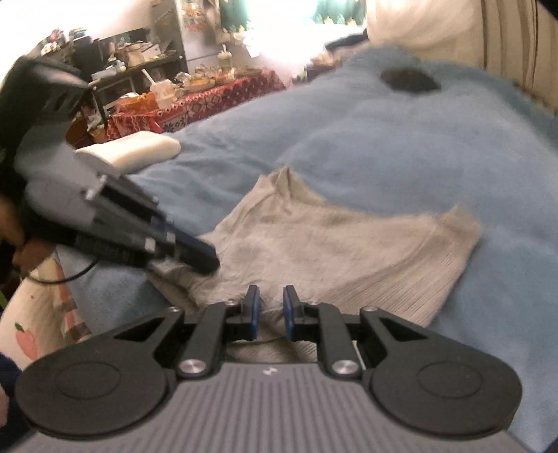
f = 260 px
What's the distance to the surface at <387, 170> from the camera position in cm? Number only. 35.0
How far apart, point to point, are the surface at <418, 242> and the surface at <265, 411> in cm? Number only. 21.2
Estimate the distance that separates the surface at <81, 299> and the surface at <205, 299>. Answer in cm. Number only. 14.9
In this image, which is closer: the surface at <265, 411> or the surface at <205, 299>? surface at <265, 411>
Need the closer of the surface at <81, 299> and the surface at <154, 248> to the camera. surface at <154, 248>
